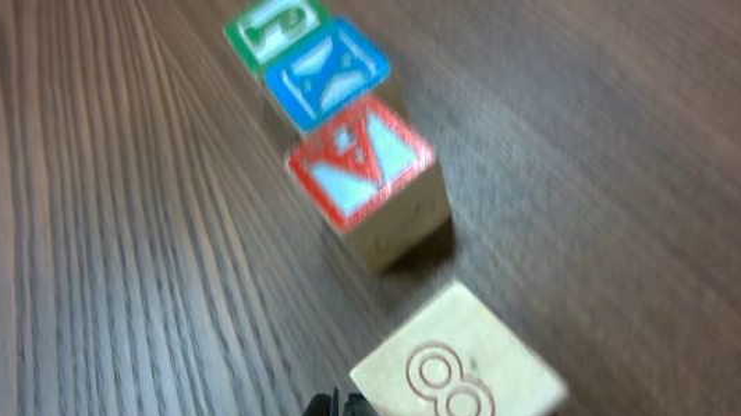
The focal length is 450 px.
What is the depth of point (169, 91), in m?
0.193
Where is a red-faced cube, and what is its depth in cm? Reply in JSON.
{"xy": [364, 166], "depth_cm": 11.0}
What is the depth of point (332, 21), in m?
0.133
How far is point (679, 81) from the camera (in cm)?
12.4
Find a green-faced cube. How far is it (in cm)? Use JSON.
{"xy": [277, 21], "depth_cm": 14.1}
